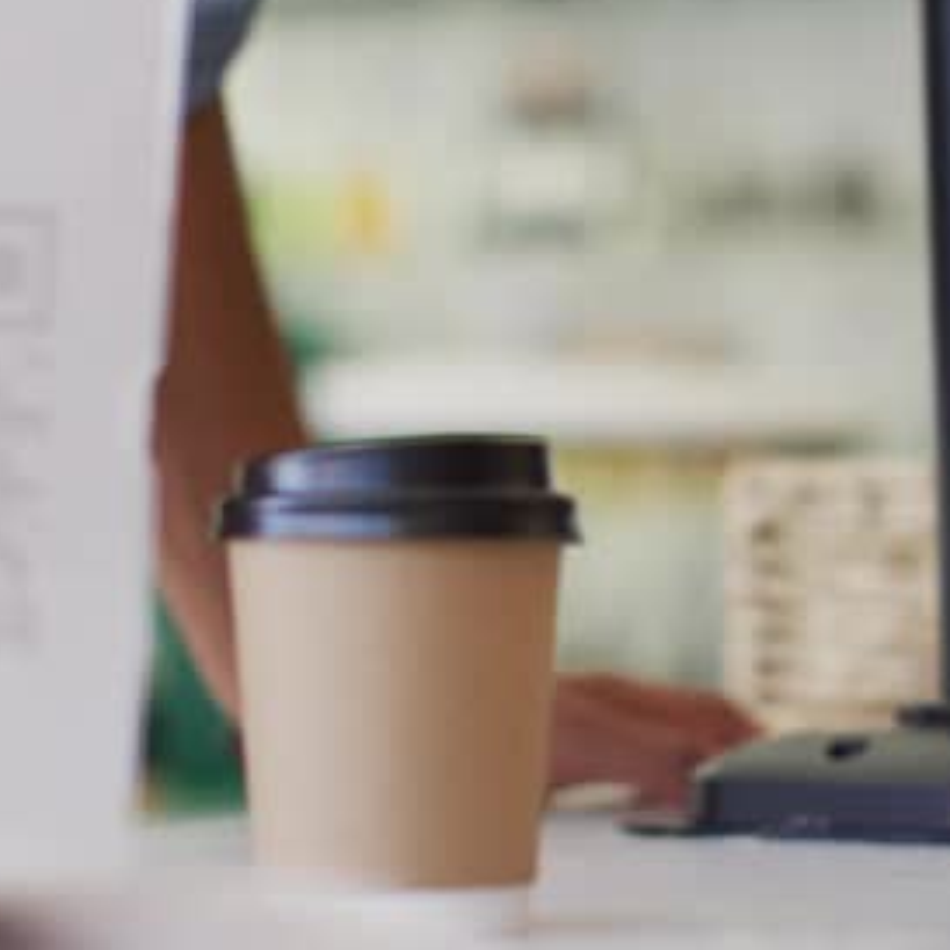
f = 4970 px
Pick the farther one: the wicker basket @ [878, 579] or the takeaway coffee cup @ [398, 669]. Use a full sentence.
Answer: Of the wicker basket @ [878, 579] and the takeaway coffee cup @ [398, 669], the more distant from the viewpoint is the wicker basket.
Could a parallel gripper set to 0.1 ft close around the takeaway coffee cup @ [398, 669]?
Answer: Nope.
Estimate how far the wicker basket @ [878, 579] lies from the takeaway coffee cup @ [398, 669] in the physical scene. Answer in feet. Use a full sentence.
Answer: A straight line from the takeaway coffee cup @ [398, 669] to the wicker basket @ [878, 579] would be 2.1 ft long.
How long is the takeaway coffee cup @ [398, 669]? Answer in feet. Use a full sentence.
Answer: Physically, the takeaway coffee cup @ [398, 669] is about 0.4 ft in length.
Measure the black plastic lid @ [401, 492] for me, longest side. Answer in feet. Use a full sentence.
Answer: The longest visible dimension of the black plastic lid @ [401, 492] is 0.3 ft.
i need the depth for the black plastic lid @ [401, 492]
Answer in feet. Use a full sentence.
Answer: Looking through the camera, the black plastic lid @ [401, 492] is about 4.1 ft away.
